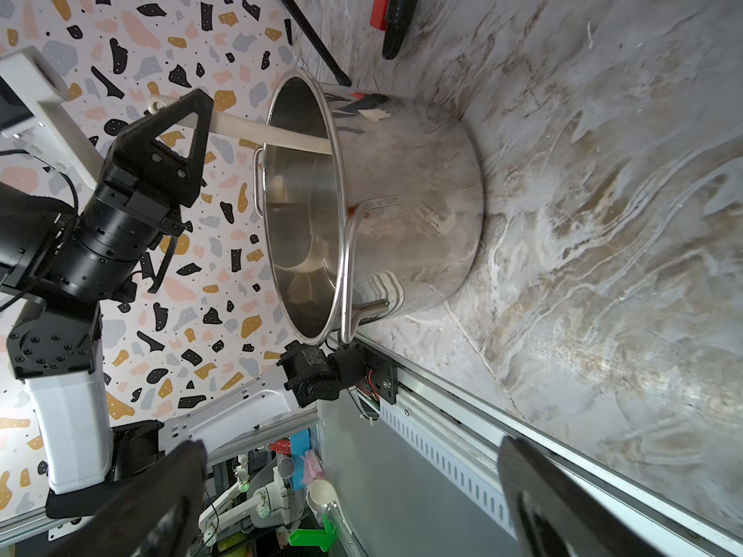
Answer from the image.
> Find how much the large shiny steel pot @ (372, 215) is above or below the end effector axis, per the wrist camera. Measure in centimeters.
1.9 cm up
> What's the approach distance from the fingertips to the large shiny steel pot @ (372, 215)? Measure in centimeters.
17.5 cm
> Which way is the large shiny steel pot @ (372, 215) from the fingertips, left or right, and how far? Measure in centimeters.
1.1 cm right
